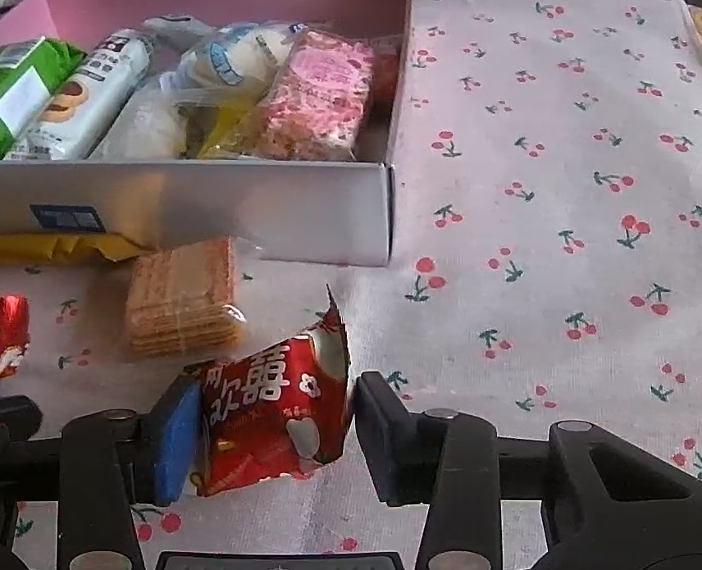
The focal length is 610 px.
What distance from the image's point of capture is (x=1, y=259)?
0.227 metres

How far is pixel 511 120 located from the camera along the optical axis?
0.271 meters

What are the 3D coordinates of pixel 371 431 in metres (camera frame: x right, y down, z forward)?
(0.004, 0.027, 0.112)

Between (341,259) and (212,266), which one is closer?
(212,266)

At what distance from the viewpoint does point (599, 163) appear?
0.812ft

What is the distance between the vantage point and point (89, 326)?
20.7 cm

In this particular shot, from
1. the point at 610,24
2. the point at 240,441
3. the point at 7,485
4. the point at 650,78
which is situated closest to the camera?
the point at 7,485

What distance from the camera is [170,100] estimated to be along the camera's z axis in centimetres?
24.8

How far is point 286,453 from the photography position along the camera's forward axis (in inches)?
4.78

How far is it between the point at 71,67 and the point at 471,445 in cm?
30.4

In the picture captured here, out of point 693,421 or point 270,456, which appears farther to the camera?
point 693,421

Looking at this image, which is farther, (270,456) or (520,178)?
(520,178)

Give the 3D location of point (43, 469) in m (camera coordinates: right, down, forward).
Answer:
(-0.044, 0.028, 0.079)

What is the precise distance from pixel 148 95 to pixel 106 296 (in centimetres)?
9.6

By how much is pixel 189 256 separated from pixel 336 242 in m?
0.051

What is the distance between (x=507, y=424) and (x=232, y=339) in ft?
0.292

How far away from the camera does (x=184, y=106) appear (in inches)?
9.77

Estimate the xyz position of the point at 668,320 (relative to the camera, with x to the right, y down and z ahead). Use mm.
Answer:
(110, 14, 192)

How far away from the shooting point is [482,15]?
0.339m

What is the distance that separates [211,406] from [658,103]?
263 millimetres

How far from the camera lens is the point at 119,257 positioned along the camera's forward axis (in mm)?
217

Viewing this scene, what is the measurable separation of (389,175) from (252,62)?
113 mm

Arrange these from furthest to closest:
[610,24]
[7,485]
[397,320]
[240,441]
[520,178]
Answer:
[610,24] → [520,178] → [397,320] → [240,441] → [7,485]
